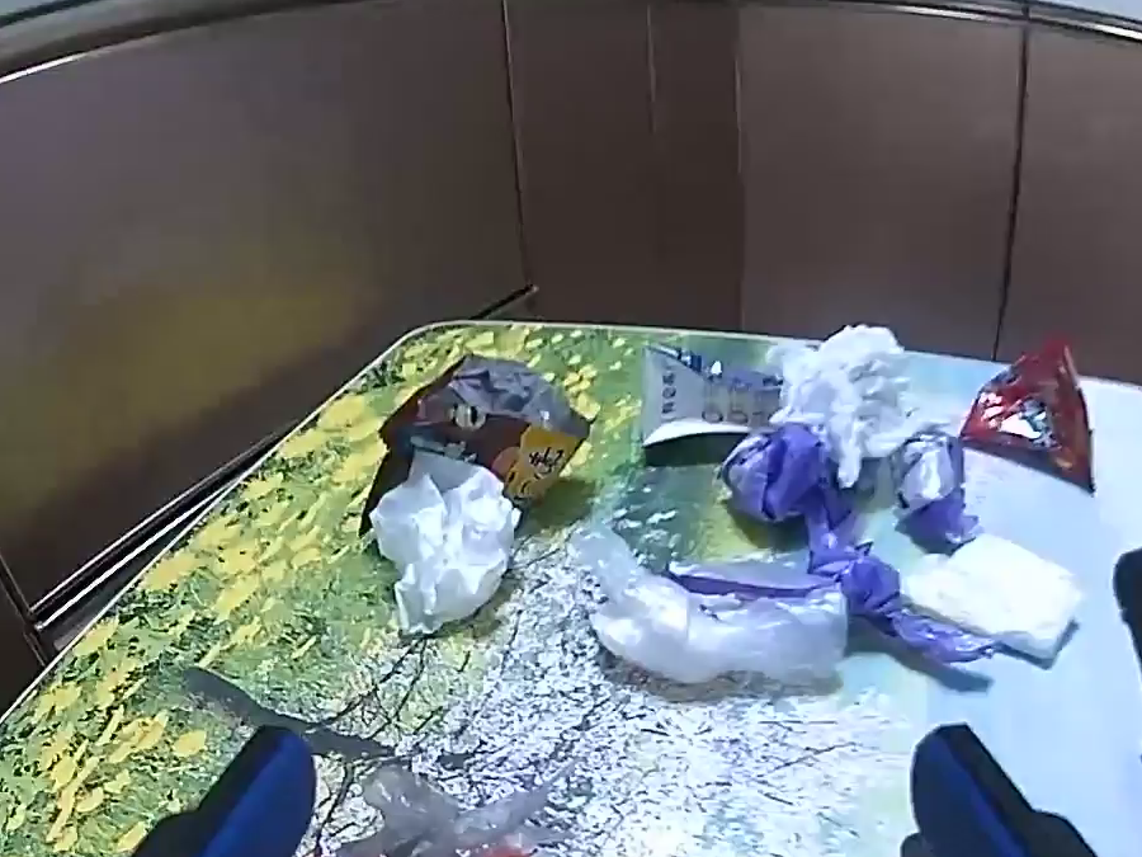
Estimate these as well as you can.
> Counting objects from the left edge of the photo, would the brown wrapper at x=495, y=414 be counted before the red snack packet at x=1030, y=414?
yes
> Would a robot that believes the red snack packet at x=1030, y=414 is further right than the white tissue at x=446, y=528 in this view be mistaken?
no
